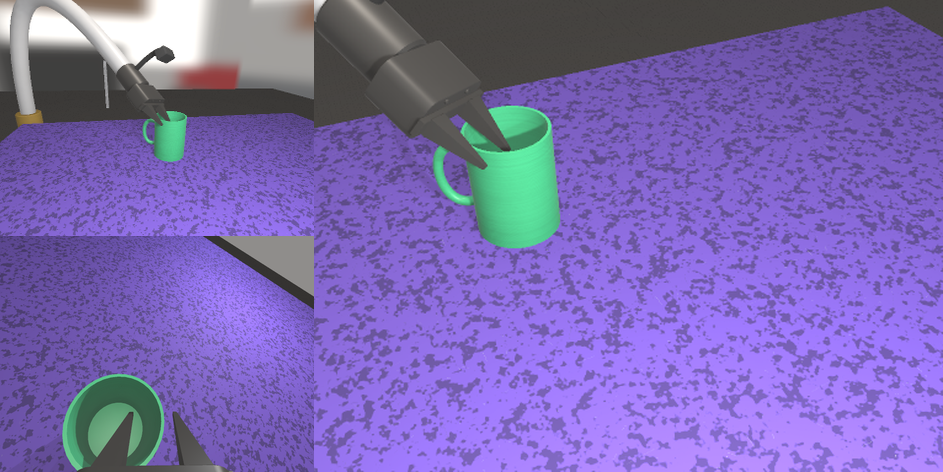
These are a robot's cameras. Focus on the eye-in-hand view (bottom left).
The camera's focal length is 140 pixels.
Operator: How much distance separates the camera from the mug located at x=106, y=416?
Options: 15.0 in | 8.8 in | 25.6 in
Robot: 8.8 in
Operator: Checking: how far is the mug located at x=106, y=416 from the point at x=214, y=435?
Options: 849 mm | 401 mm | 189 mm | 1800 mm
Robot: 189 mm
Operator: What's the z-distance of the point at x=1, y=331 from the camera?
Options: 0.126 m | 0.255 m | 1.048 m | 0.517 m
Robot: 0.255 m
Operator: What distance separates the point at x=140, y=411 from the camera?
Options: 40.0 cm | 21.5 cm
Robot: 21.5 cm
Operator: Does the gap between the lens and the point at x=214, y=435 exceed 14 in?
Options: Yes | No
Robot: No
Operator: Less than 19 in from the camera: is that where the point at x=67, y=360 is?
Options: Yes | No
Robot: Yes
